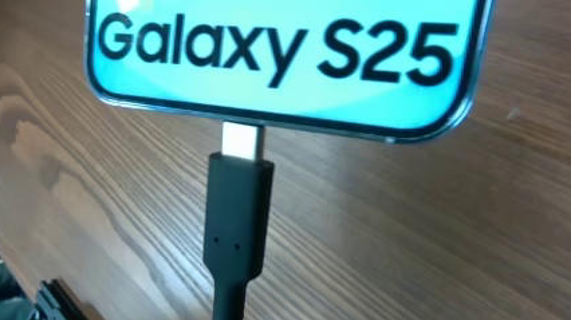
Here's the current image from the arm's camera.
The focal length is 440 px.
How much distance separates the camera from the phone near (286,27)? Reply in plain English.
From the lens, the phone near (286,27) is about 0.072 metres away.
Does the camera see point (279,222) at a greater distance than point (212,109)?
Yes.
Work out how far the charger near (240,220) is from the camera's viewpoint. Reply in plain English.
The charger near (240,220) is at a depth of 0.085 metres.
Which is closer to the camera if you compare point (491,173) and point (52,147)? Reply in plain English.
Of point (52,147) and point (491,173), the one nearer the lens is point (491,173).
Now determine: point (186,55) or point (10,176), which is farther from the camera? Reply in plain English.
Of point (186,55) and point (10,176), the more remote from the camera is point (10,176).
